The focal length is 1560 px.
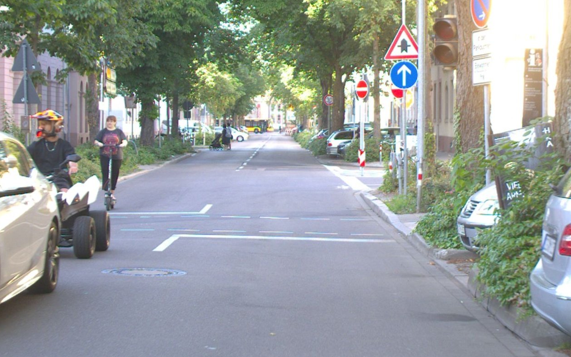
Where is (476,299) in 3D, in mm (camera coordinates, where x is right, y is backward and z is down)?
(1744, -14250, 1098)

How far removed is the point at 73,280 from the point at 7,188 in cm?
244

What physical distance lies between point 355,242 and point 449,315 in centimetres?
843

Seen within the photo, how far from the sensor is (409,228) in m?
25.3

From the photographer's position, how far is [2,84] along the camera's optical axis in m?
61.9

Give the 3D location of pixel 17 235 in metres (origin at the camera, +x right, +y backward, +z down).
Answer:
(-1.98, -11.59, 0.42)

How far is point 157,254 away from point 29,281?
19.6 feet

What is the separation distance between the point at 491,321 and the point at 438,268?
4.77m

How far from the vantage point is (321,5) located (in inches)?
2651

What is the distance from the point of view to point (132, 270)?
52.8 ft

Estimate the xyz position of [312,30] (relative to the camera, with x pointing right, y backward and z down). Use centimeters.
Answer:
(131, -7471, -703)

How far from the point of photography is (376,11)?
63662mm

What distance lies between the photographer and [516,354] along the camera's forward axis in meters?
10.8

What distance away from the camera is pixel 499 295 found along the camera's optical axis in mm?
12109

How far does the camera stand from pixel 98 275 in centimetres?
1532

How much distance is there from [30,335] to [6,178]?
59.5 inches

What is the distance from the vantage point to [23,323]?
11.8 m

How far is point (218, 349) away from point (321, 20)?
5906 centimetres
